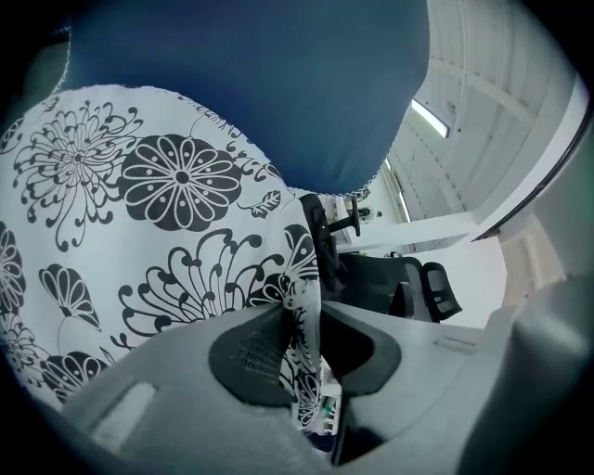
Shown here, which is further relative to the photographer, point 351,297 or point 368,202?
point 368,202

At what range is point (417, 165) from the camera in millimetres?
2798

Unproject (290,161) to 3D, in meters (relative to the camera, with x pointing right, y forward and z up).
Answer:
(-0.011, 0.184, 0.103)

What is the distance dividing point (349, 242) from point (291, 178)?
164.6cm

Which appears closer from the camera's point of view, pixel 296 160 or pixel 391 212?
pixel 296 160

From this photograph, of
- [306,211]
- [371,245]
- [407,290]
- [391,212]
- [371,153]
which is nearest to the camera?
[371,153]

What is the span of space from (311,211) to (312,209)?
12 millimetres

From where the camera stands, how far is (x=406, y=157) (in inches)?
128.08

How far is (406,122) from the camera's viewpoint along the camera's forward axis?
249.8cm

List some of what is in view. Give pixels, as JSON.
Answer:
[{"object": "cushion", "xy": [140, 205]}]

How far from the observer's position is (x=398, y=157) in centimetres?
372.5

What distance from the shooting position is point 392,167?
4424mm

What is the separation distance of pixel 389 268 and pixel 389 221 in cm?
420.8

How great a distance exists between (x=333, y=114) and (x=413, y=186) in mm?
4811

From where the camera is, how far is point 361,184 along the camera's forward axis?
20.2 centimetres

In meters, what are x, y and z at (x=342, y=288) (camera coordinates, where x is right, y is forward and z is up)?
(0.172, 0.521, -0.210)

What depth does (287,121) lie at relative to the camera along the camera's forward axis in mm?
134

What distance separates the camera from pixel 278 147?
16.4 cm
